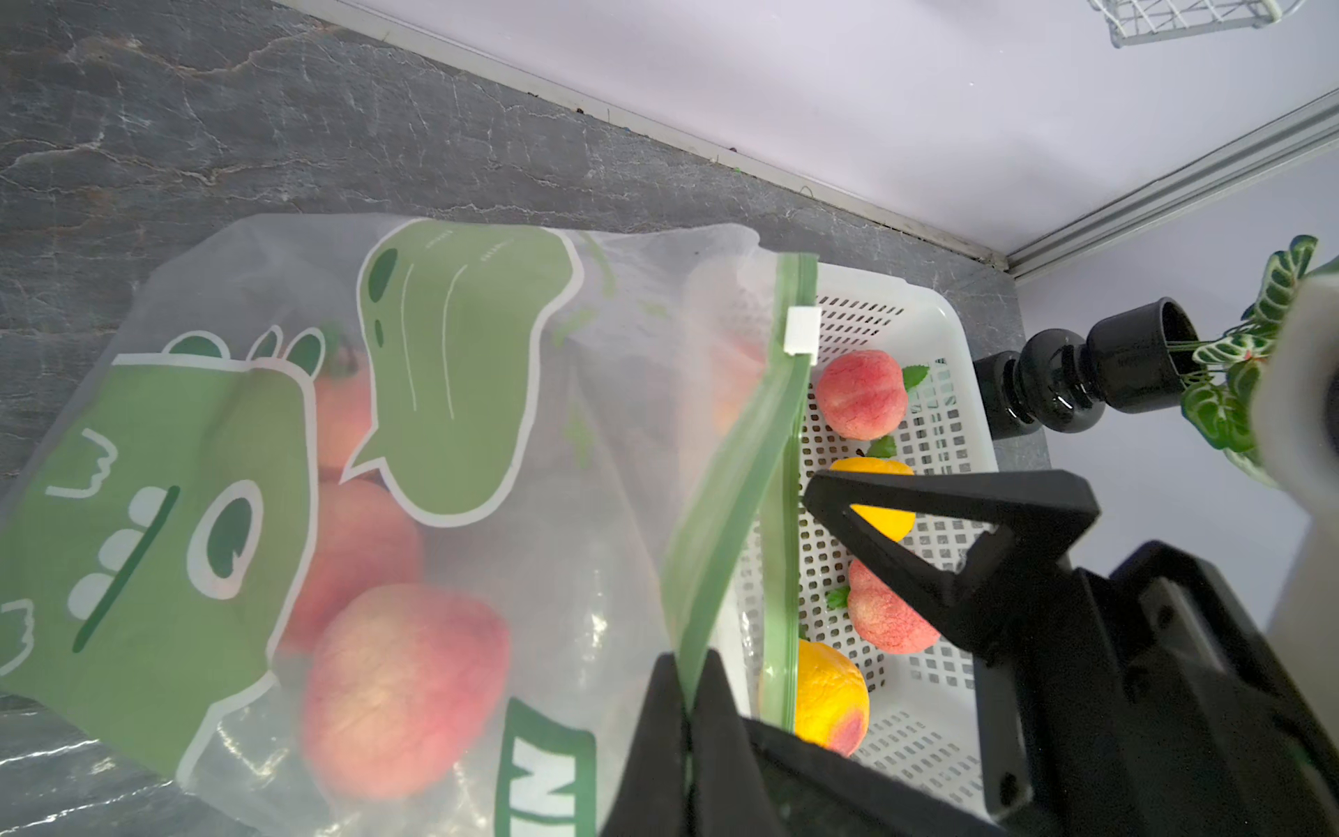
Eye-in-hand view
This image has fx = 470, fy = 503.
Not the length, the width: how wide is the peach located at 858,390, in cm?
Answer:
about 6.8 cm
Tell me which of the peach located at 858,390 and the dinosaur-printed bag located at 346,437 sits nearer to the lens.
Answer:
the dinosaur-printed bag
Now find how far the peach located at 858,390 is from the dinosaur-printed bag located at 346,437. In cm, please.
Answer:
about 34.1 cm
